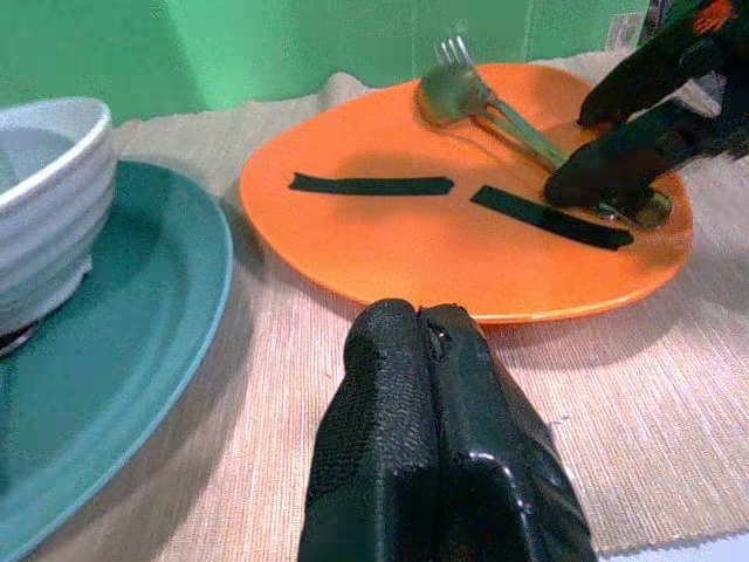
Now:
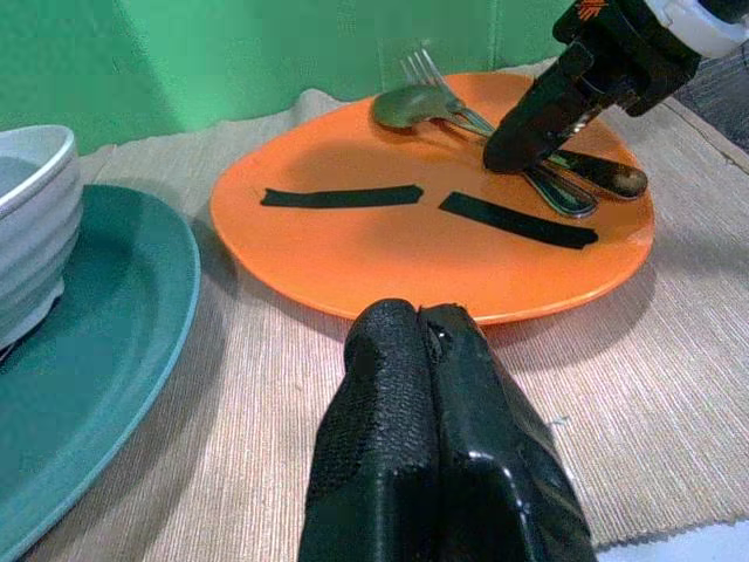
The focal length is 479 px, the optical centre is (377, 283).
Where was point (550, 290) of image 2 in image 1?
[585, 291]
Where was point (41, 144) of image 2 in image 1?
[78, 118]
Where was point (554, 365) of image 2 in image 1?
[585, 366]
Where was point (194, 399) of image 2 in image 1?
[223, 382]
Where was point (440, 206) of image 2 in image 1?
[471, 199]
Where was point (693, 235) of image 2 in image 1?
[730, 241]
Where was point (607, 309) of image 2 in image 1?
[641, 312]
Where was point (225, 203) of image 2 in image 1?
[254, 185]
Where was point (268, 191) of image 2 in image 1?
[297, 175]
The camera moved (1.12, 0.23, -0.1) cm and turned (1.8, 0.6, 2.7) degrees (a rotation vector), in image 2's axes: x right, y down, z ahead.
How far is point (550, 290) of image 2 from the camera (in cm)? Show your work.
Match in image 1: (585, 291)
Lens distortion: small
Without the rotation = (585, 291) rotated by (-1.8, -0.6, -2.7) degrees = (580, 296)
Parallax in x = 580 - 550 = 30 px
Pixels from centre = 580 - 377 = 203 px
Depth = (focal length · move right - pixels from centre · move ahead) / parallax = (479 · 1.12 - 203 · (-0.1)) / 30 = (536.48 - (-20.3)) / 30 = 556.78 / 30 = 18.6 cm
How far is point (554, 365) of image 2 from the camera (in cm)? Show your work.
Match in image 1: (585, 366)
Lens distortion: small
Without the rotation = (585, 366) rotated by (-1.8, -0.6, -2.7) degrees = (584, 371)
Parallax in x = 584 - 554 = 30 px
Pixels from centre = 584 - 377 = 207 px
Depth = (focal length · move right - pixels from centre · move ahead) / parallax = (479 · 1.12 - 207 · (-0.1)) / 30 = (536.48 - (-20.7)) / 30 = 557.18 / 30 = 18.6 cm
